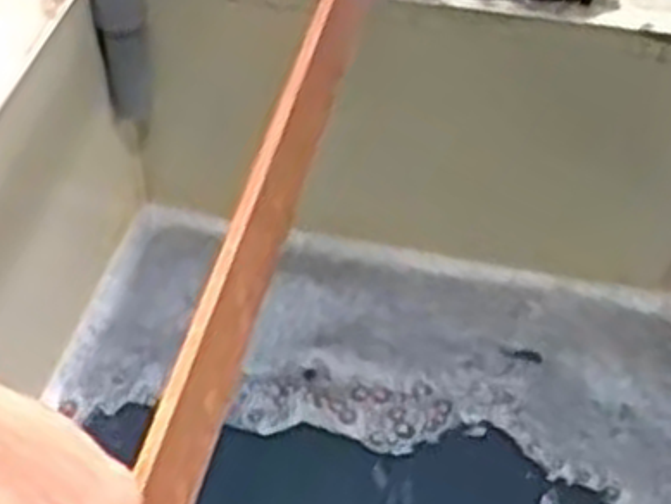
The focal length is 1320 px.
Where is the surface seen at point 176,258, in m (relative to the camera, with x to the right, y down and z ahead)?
(-0.115, 0.004, 0.948)

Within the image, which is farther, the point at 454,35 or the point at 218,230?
the point at 218,230

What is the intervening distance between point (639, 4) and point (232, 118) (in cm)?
28.3

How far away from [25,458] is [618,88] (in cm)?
56.3

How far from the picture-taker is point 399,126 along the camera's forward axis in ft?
2.976

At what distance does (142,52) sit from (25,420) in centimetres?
54.6

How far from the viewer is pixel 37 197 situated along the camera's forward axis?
3.243 feet

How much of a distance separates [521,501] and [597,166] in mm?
224

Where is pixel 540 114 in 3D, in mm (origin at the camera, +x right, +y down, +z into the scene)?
(133, -90, 866)

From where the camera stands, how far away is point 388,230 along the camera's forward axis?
0.961 m

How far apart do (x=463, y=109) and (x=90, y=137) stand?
266 millimetres

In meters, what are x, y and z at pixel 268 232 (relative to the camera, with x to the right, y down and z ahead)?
(-0.029, -0.009, 0.563)

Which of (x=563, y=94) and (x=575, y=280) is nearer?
(x=563, y=94)

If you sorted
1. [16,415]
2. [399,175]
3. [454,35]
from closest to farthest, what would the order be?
[16,415], [454,35], [399,175]

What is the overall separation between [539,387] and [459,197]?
0.145 meters

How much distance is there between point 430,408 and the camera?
0.881 m

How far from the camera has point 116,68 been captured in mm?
885

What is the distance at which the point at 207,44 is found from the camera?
879 mm

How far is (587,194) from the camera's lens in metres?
0.899

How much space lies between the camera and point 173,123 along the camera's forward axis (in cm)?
94.5

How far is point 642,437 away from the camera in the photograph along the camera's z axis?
86.7cm

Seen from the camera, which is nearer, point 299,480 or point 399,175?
point 299,480

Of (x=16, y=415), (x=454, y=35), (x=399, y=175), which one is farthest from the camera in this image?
(x=399, y=175)
